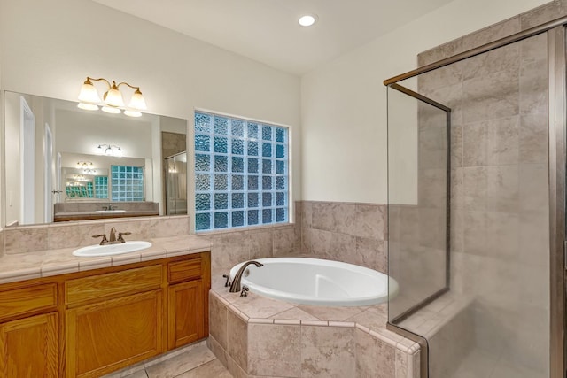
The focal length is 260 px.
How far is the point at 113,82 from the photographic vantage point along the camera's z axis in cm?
209

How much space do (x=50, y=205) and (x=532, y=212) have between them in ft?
9.69

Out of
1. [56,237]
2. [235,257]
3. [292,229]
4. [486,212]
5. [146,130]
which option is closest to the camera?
[486,212]

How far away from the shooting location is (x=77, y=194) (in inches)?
79.7

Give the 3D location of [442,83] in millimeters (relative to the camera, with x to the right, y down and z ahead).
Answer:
(1029, -682, 1710)

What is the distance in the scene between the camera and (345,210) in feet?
9.34

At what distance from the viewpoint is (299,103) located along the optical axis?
11.2 ft

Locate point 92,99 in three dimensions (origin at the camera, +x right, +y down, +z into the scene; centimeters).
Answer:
(-145, -68, 200)

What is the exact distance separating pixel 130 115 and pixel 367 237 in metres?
2.43

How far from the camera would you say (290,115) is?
333 centimetres

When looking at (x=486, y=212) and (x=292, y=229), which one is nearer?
(x=486, y=212)

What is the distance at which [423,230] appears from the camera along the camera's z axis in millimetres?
1808

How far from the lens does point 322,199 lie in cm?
312

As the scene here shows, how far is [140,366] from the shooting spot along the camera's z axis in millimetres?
1898

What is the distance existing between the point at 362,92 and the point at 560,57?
5.55 feet

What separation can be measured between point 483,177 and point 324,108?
1.89 metres

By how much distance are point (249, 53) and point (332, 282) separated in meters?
2.55

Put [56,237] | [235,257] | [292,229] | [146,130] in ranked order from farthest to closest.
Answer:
1. [292,229]
2. [235,257]
3. [146,130]
4. [56,237]

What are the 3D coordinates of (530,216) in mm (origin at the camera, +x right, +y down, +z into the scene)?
(1209, 135, 1295)

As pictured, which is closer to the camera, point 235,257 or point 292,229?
point 235,257

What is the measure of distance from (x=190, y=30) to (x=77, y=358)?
2.65 m

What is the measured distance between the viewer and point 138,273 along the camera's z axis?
5.93 ft

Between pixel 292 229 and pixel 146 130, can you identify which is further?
pixel 292 229
